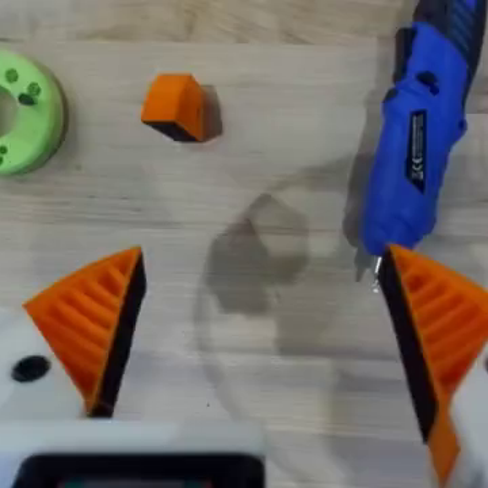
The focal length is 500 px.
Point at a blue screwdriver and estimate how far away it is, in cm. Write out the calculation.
Position in the image: (441, 42)
Edges: (382, 127), (455, 142)
Apparent size = sqrt((455 - 382)^2 + (142 - 127)^2) = 75 px
True size: about 4.7 cm
Depth = focal length * true size / apparent size = 500 * 4.7 / 75 = 31.3 cm
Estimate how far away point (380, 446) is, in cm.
36.4
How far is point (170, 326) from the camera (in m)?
0.371
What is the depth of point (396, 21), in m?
0.345
